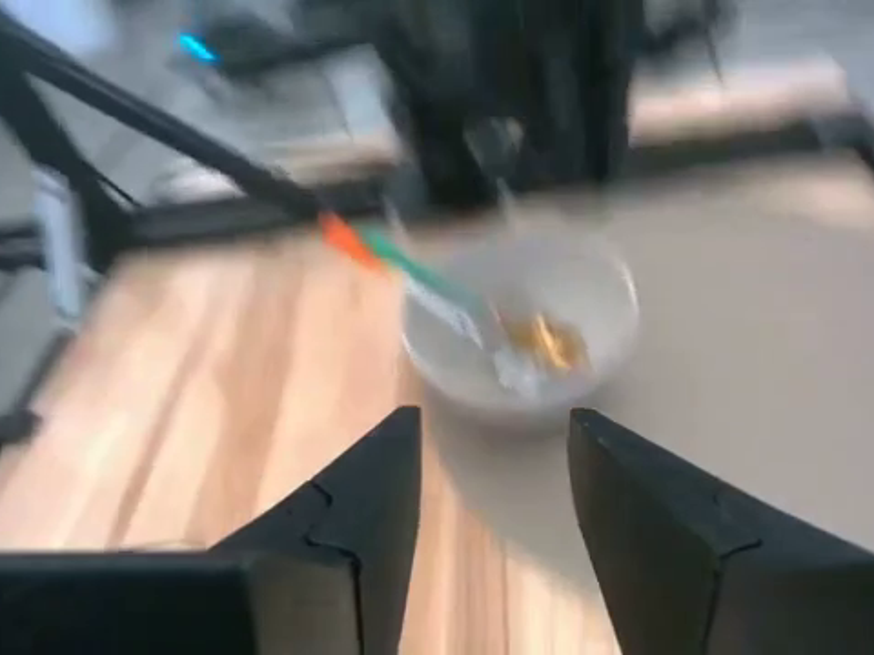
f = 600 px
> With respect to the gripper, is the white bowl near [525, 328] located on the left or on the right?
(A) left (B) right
B
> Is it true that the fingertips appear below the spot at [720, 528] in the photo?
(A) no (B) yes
A
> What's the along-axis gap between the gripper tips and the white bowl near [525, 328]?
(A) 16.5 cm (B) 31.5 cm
B
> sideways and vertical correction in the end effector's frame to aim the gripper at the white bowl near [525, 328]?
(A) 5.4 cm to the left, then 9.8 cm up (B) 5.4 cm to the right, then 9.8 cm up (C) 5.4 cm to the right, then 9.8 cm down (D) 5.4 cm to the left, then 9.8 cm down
C
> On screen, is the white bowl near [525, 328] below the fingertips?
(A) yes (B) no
B
